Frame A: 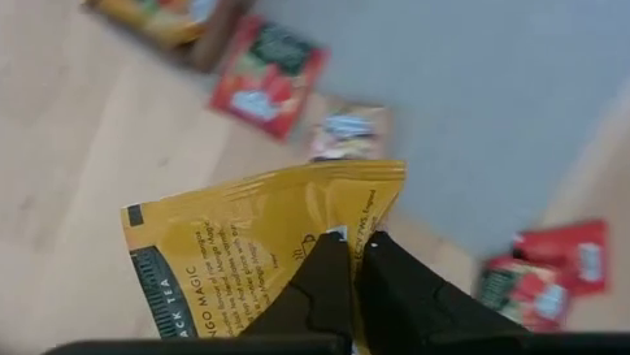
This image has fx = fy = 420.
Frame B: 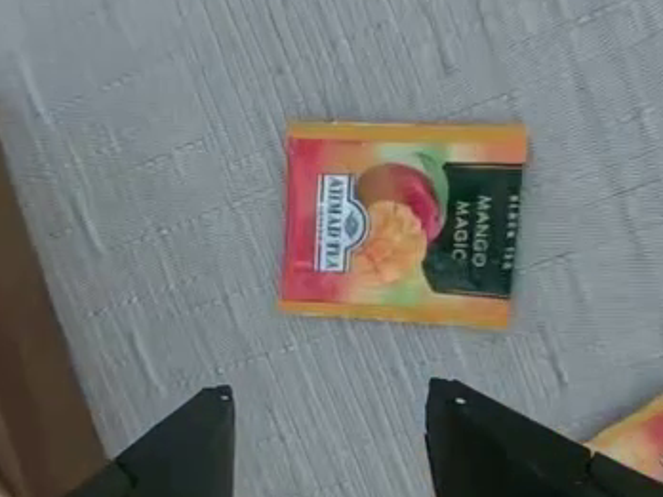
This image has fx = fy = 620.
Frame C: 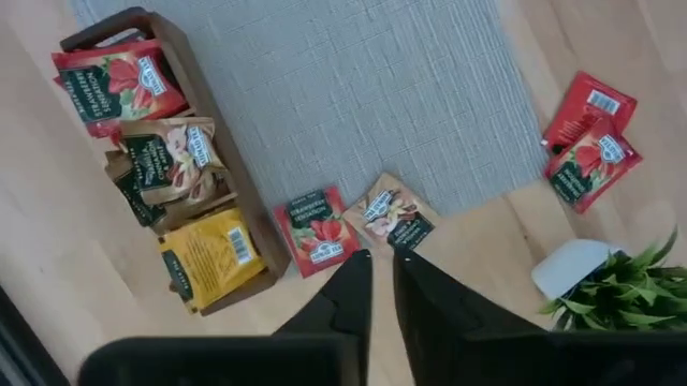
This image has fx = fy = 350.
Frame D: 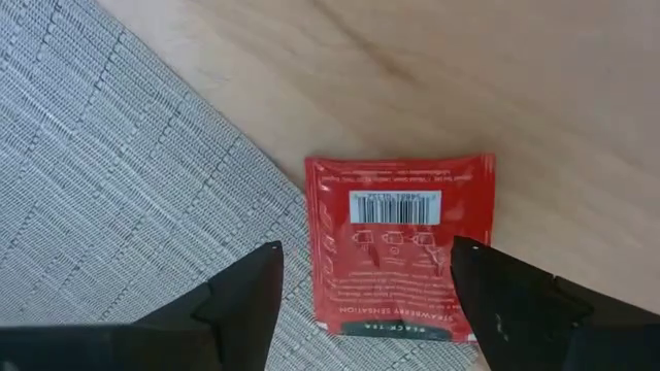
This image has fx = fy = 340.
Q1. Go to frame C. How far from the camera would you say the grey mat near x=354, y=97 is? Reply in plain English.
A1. Close to 12.8 inches.

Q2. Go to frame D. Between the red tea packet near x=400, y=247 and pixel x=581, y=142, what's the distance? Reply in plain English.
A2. Best guess: 2.6 inches.

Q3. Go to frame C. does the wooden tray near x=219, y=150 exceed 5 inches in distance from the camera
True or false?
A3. true

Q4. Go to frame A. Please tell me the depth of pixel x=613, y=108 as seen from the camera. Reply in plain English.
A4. It's about 12.8 inches away.

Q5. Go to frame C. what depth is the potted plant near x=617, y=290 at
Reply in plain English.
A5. It's about 9.7 inches away.

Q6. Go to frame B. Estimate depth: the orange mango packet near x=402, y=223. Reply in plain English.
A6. About 8.3 inches from the camera.

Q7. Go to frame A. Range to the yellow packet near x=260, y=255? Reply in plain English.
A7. About 4.2 inches.

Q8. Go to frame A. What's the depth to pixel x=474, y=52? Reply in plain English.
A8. I'd estimate 12.4 inches.

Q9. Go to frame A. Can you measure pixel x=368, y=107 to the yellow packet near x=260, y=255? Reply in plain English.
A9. approx 9.0 inches

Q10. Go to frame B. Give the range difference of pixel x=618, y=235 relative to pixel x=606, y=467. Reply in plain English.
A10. Roughly 5.3 inches.

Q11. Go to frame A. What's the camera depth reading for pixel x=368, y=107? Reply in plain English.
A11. I'd say 12.5 inches.

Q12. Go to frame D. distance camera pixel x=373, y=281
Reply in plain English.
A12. About 4.8 inches.

